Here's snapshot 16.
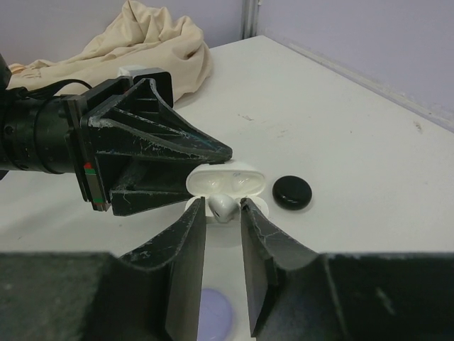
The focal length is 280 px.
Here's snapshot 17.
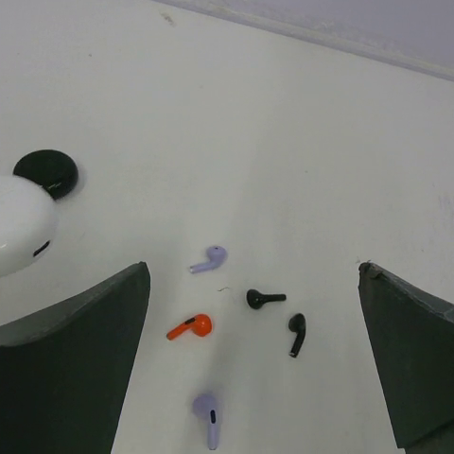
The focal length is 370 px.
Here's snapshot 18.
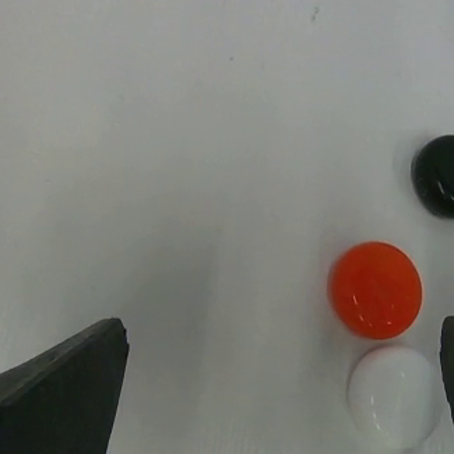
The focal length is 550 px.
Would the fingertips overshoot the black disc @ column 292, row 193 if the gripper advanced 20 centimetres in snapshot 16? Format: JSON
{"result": true}
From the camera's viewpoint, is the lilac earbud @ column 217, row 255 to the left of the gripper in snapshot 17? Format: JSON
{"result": true}
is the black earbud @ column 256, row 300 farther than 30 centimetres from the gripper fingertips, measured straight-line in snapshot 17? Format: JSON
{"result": false}
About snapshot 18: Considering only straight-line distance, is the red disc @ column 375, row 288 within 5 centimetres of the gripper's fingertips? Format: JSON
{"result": false}
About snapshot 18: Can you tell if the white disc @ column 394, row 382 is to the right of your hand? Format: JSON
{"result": true}
